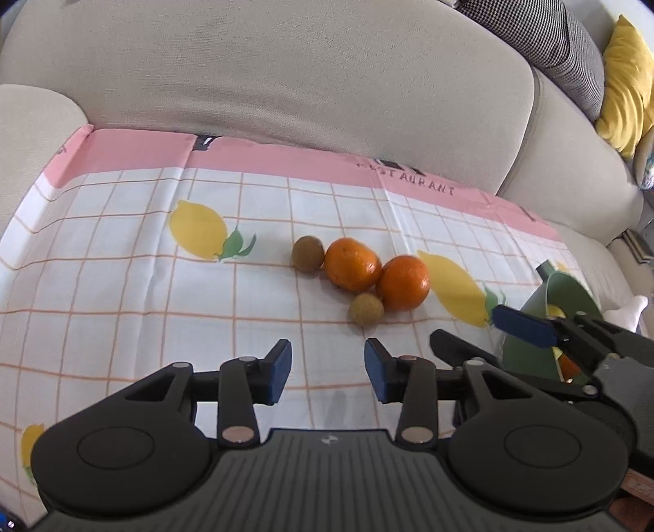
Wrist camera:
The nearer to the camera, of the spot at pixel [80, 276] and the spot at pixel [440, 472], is the spot at pixel [440, 472].
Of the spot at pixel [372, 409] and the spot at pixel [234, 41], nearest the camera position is the spot at pixel [372, 409].
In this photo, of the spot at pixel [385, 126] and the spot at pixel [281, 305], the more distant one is the spot at pixel [385, 126].
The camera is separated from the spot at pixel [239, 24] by 11 inches.
